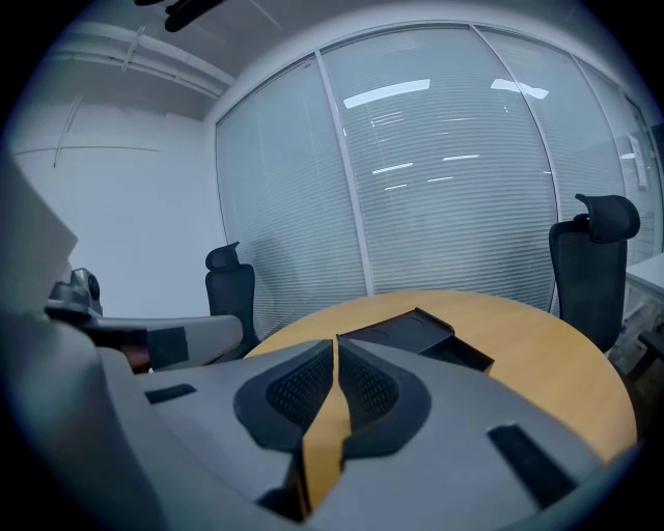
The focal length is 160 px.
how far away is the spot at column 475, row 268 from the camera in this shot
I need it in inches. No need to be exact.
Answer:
approx. 22 in
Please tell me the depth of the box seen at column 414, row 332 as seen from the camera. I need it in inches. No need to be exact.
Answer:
approx. 12 in
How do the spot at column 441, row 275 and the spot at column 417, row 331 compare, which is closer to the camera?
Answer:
the spot at column 417, row 331
